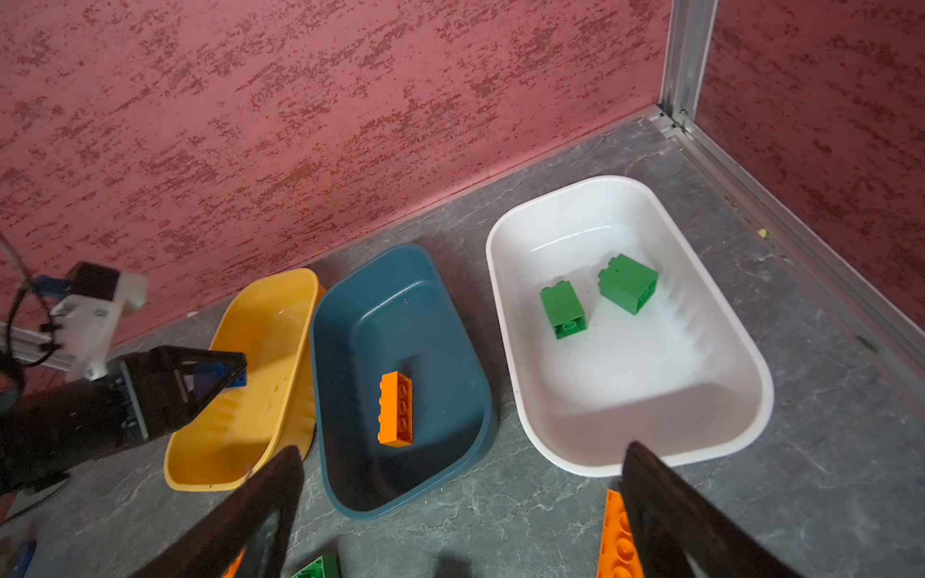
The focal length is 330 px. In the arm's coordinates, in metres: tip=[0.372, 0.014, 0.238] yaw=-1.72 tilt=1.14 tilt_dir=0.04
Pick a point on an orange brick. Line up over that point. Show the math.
Orange brick: pixel (396, 436)
Spot straight below the gripper: (561, 511)
Offset right in the image ≈ -0.137 m
Offset up in the image ≈ 0.057 m
Image right, in the arm's axes = (cos(yaw), sin(yaw)) = (cos(-1.72), sin(-1.72)) = (-0.149, -0.989)
Image up, in the arm's axes = (-sin(yaw), cos(yaw)) = (0.989, -0.149)
Move = offset right * image right + offset up * image up = -0.137 * (-0.149, -0.989) + 0.057 * (0.989, -0.149) = (0.077, 0.127) m
New position = tip + move = (0.372, 0.014) + (0.077, 0.127) = (0.449, 0.141) m
Distance to move = sqrt(0.077^2 + 0.127^2) = 0.149 m
Lined up before moving (within 0.02 m)? 0.149 >= 0.02, so no
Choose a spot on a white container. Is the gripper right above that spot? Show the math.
White container: pixel (663, 378)
Spot straight below the gripper: (561, 511)
Offset right in the image ≈ 0.103 m
Offset up in the image ≈ 0.087 m
Image right, in the arm's axes = (cos(yaw), sin(yaw)) = (cos(-1.72), sin(-1.72)) = (-0.149, -0.989)
Image up, in the arm's axes = (-sin(yaw), cos(yaw)) = (0.989, -0.149)
Move = offset right * image right + offset up * image up = 0.103 * (-0.149, -0.989) + 0.087 * (0.989, -0.149) = (0.071, -0.115) m
New position = tip + move = (0.372, 0.014) + (0.071, -0.115) = (0.443, -0.101) m
Distance to move = sqrt(0.071^2 + (-0.115)^2) = 0.135 m
Lined up (within 0.02 m)? 0.135 >= 0.02, so no
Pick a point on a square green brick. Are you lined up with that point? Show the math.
Square green brick: pixel (627, 280)
Spot straight below the gripper: (561, 511)
Offset right in the image ≈ 0.097 m
Offset up in the image ≈ 0.163 m
Image right, in the arm's axes = (cos(yaw), sin(yaw)) = (cos(-1.72), sin(-1.72)) = (-0.149, -0.989)
Image up, in the arm's axes = (-sin(yaw), cos(yaw)) = (0.989, -0.149)
Move = offset right * image right + offset up * image up = 0.097 * (-0.149, -0.989) + 0.163 * (0.989, -0.149) = (0.147, -0.120) m
New position = tip + move = (0.372, 0.014) + (0.147, -0.120) = (0.519, -0.106) m
Distance to move = sqrt(0.147^2 + (-0.120)^2) = 0.190 m
Lined up (within 0.02 m)? 0.190 >= 0.02, so no
